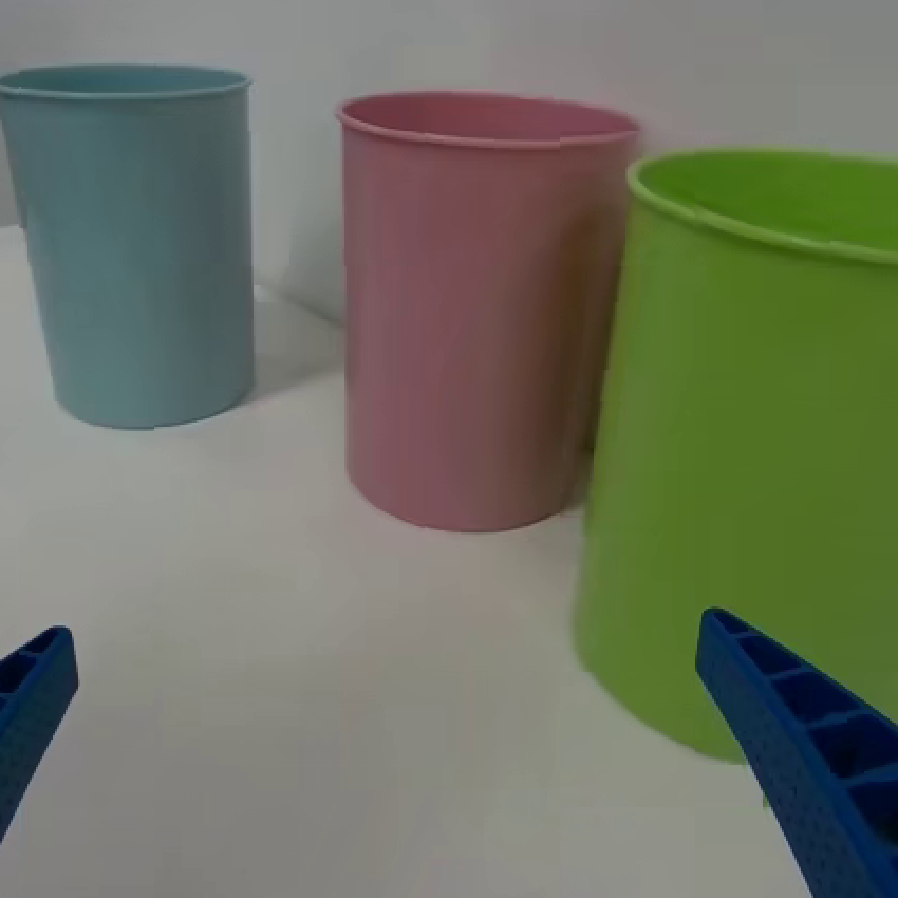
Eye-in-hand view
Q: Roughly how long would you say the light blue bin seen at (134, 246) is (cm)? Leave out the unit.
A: 26.9
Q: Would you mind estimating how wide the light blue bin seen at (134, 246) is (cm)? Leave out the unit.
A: 14.4
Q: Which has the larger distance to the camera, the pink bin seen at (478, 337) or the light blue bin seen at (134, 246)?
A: light blue bin
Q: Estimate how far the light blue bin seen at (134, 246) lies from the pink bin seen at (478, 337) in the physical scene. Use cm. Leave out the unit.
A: 23.1
